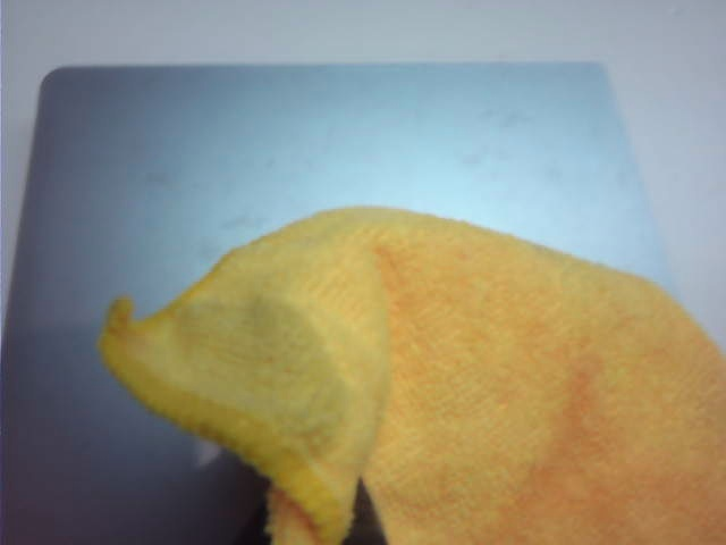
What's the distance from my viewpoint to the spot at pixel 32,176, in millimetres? The camera is 187 mm from the spot at pixel 32,176.
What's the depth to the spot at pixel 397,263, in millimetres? Approximately 136 mm.
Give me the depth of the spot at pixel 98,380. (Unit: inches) 6.4 in, roughly.
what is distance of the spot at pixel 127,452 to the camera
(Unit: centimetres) 15.6 cm from the camera.
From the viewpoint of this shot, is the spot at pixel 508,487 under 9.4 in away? yes
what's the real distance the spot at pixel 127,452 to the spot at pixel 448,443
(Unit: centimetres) Close to 9.7 cm.
